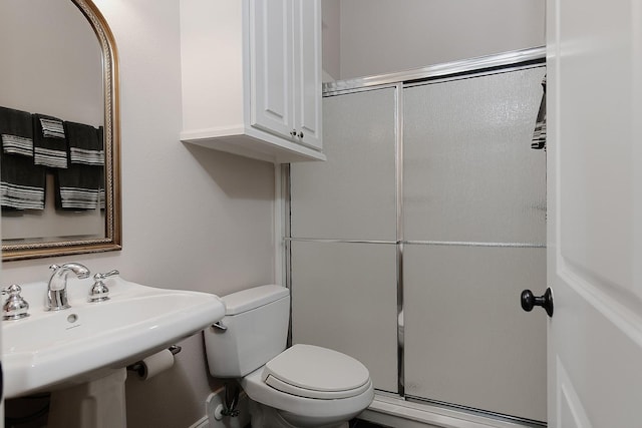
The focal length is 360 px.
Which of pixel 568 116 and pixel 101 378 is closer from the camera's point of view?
pixel 568 116

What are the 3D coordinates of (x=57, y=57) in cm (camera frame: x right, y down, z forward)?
(-77, -46, 106)

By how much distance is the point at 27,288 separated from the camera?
3.15 feet

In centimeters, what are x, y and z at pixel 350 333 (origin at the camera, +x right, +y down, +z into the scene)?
(17, 68, 205)

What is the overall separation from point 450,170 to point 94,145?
1.54 metres

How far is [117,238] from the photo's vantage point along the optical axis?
1.21 m

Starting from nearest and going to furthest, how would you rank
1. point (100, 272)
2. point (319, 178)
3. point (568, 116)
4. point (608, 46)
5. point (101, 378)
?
point (608, 46), point (568, 116), point (101, 378), point (100, 272), point (319, 178)

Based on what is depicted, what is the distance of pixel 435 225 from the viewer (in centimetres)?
187

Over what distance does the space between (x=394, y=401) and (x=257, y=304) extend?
3.11ft

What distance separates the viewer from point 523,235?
5.60 feet

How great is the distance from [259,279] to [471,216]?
45.7 inches

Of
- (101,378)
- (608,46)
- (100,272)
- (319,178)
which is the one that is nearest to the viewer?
(608,46)

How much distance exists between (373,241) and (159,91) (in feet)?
4.12

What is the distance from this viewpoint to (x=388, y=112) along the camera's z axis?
1976mm

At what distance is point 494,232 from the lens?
1761 mm

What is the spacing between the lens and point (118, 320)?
40.4 inches

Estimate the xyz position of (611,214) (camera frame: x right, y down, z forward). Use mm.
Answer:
(333, 0, 416)

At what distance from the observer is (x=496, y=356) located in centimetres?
175

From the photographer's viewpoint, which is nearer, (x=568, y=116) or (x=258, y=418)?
(x=568, y=116)

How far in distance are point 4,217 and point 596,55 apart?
1.28 meters

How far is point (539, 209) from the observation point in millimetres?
1672

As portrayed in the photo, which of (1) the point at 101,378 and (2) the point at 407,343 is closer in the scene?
(1) the point at 101,378

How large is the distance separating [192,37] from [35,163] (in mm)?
747
